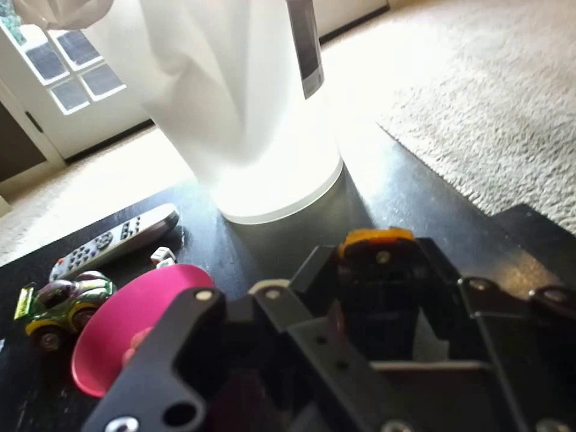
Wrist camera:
Query: Now find how far pixel 323,318 is from pixel 164,72. Report lengths in meters. Just the number.
Result: 0.333
Query: Would pixel 407,44 be farther from the viewpoint than pixel 513,376?
Result: Yes.
Query: Which of pixel 164,72 or pixel 406,65 is the shorter distance from the camera?
Result: pixel 164,72
